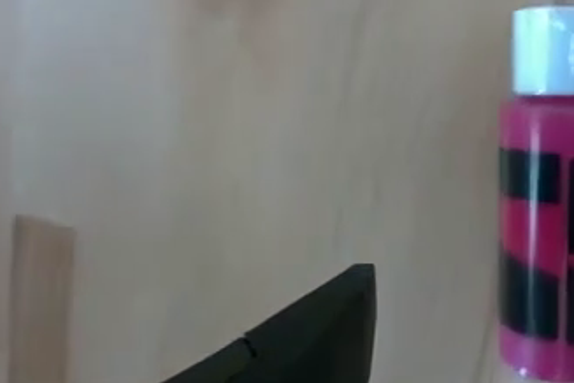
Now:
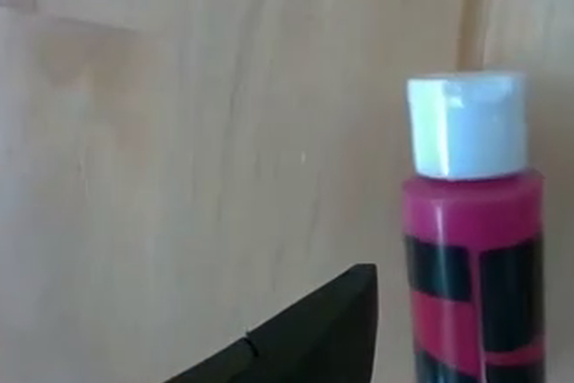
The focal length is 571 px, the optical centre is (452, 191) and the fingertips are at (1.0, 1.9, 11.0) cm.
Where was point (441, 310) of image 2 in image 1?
[528, 212]
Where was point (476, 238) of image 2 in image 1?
[568, 145]
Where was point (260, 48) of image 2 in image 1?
out of view
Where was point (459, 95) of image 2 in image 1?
[559, 20]
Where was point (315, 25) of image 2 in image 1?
out of view
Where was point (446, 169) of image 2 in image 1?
[543, 86]
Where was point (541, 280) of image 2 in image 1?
out of view
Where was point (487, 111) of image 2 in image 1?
out of view
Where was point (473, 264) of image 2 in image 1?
[563, 169]
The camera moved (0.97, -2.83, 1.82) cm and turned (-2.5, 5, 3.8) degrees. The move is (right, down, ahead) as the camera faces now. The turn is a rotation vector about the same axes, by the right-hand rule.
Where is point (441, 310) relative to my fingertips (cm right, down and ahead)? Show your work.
Match in image 1: (528, 212)
Lens distortion: small
Corrected for the turn = (528, 212) rotated by (2.5, -5, -3.8) degrees = (478, 184)
Parallax in y = 184 - 310 = -126 px
Pixels from centre = 184 - 191 = -7 px
Depth = (focal length · move down - pixels from centre · move ahead) / parallax = (571 · (-2.83) - (-7) · 1.82) / (-126) = (-1615.93 - (-12.74)) / (-126) = -1603.19 / (-126) = 12.7 cm
Right of the camera = (x - centre x) · depth / focal length = (441 - 452) · 12.7 / 571 = -0.2 cm
Down from the camera = (y - centre y) · depth / focal length = (310 - 191) · 12.7 / 571 = 2.6 cm
From the fingertips = (right, down, depth) - fingertips = (-0.2, 2.6, 12.7) - (1.0, 1.9, 11.0) = (-1.2, 0.7, 1.7) cm
Between the fingers? maybe
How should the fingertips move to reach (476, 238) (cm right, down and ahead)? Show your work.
Match in image 1: (568, 145)
Lens distortion: small
Corrected for the turn = (568, 145) rotated by (2.5, -5, -3.8) degrees = (513, 115)
Parallax in y = 115 - 238 = -123 px
Pixels from centre = 115 - 191 = -76 px
Depth = (focal length · move down - pixels from centre · move ahead) / parallax = (571 · (-2.83) - (-76) · 1.82) / (-123) = (-1615.93 - (-138.32)) / (-123) = -1477.61 / (-123) = 12.0 cm
Right of the camera = (x - centre x) · depth / focal length = (476 - 452) · 12.0 / 571 = 0.5 cm
Down from the camera = (y - centre y) · depth / focal length = (238 - 191) · 12.0 / 571 = 1.0 cm
From the fingertips = (right, down, depth) - fingertips = (0.5, 1.0, 12.0) - (1.0, 1.9, 11.0) = (-0.5, -0.9, 1.0) cm
Between the fingers? maybe
